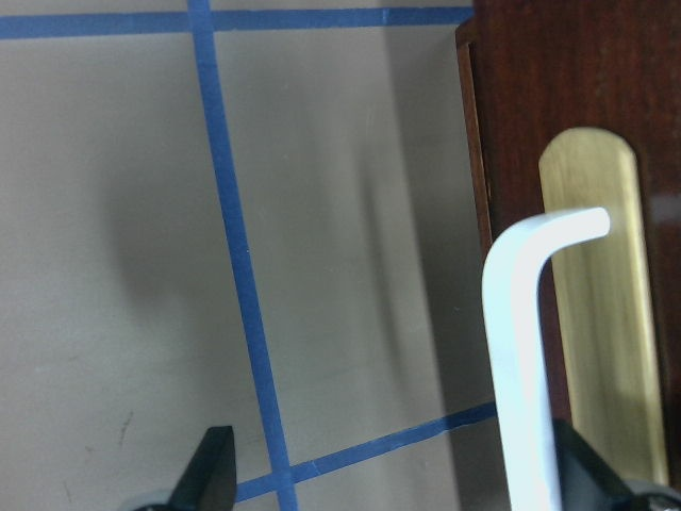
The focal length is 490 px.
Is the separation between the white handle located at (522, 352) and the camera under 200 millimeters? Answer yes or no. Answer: Yes.
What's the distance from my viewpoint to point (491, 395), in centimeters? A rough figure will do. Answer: 31 centimeters.
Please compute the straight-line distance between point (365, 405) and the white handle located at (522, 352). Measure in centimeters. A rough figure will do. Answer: 17 centimeters.
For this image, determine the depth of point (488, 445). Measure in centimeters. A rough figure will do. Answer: 31 centimeters.
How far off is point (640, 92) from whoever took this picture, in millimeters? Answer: 136 millimeters.
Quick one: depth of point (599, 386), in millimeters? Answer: 152 millimeters.
